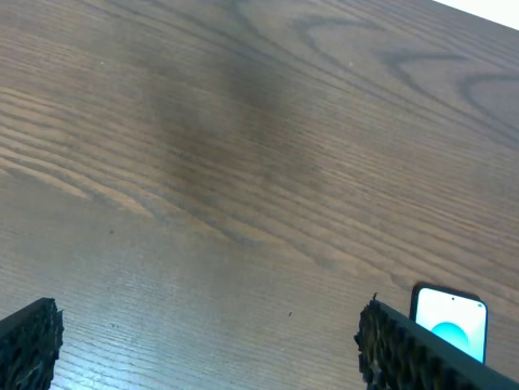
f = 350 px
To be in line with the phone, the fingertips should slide 22.9 cm to the right.
